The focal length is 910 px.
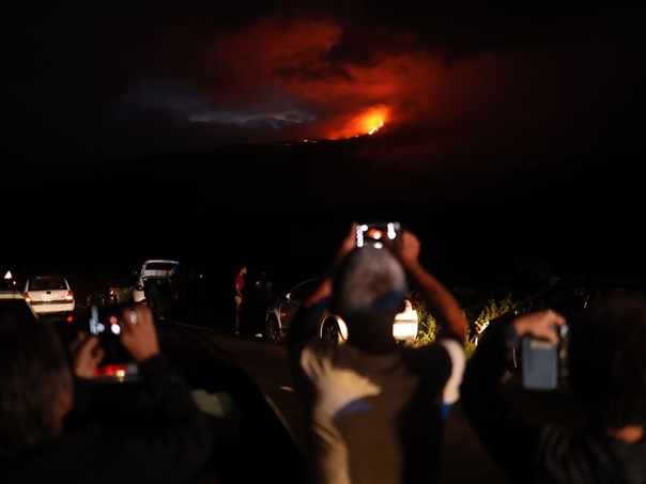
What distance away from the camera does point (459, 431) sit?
9805mm

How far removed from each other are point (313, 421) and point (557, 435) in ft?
2.60

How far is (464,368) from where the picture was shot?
9.72 feet

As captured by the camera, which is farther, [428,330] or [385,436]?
[428,330]

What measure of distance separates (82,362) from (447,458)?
6312 mm

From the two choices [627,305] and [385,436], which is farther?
[385,436]

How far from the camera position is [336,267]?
3125 millimetres

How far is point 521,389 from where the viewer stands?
463 inches

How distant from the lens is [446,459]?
8.47 meters

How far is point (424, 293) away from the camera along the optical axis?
3291mm

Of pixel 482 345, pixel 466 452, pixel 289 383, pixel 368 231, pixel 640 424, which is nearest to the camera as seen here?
pixel 640 424

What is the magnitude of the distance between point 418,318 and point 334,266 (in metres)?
14.9

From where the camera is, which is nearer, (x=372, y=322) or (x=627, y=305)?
(x=627, y=305)

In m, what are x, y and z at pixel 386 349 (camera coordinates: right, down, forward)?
(0.20, 0.35, 2.90)

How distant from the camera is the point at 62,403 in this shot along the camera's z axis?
2283 millimetres

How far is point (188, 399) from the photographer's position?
2491 millimetres

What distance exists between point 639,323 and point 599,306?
222 mm

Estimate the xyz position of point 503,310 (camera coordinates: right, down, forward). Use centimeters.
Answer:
(327, 124, 1640)

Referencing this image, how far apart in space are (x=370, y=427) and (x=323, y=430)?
15 centimetres

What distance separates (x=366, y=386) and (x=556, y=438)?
62 cm

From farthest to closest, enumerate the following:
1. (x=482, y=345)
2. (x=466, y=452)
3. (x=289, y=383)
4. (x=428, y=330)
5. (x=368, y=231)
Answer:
(x=428, y=330) → (x=289, y=383) → (x=466, y=452) → (x=368, y=231) → (x=482, y=345)

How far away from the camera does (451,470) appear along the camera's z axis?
806 centimetres

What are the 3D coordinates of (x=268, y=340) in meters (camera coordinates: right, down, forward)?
(-1.25, 2.28, 21.02)
